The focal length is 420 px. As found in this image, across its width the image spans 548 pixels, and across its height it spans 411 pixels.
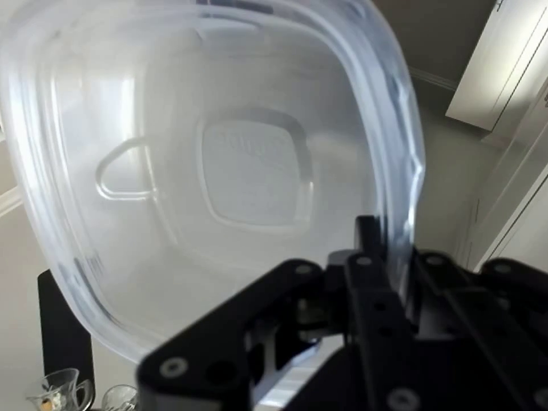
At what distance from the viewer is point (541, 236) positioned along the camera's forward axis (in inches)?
60.58

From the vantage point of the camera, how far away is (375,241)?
0.465 ft

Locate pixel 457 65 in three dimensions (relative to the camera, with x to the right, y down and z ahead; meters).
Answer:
(1.654, -1.265, 3.676)

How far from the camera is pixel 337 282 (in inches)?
5.00

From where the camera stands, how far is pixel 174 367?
9.1 cm

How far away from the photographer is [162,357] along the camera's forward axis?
3.68 inches

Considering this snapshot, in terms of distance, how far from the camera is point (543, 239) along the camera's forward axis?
5.047ft

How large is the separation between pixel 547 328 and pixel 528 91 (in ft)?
11.666

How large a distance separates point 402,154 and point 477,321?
0.066 m

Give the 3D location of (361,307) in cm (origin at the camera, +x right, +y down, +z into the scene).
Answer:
(2.1, 2.4, 9.7)

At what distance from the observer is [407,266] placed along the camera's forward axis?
0.145 metres

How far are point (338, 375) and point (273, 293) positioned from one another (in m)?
0.034

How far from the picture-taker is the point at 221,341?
0.097 m

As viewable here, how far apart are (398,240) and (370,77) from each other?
0.057 meters

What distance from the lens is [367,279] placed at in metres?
0.118

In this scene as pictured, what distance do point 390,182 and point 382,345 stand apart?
7.1 cm

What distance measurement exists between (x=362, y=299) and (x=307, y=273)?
0.027 meters

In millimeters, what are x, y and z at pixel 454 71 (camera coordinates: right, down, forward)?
(1638, -1224, 3711)
